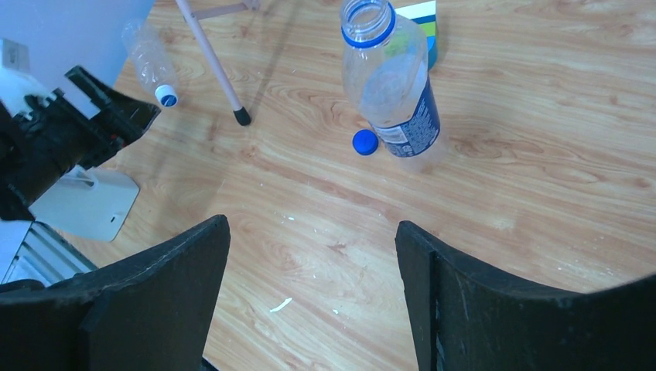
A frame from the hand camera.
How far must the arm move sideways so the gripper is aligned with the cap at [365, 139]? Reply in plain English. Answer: I need to move sideways to line up with the cap at [365, 139], and the move is 5.4 cm right.
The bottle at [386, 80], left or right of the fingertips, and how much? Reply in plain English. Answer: The lateral offset of the bottle at [386, 80] from the gripper fingertips is 4.3 cm right.
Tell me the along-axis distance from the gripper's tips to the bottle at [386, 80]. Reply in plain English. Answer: Along the gripper's pointing direction, the bottle at [386, 80] lies ahead of the fingertips by 9.7 cm.
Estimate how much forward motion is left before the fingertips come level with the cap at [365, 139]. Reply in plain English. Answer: Depth-wise, along the approach, the cap at [365, 139] lies in front of the fingers by 21.4 cm.
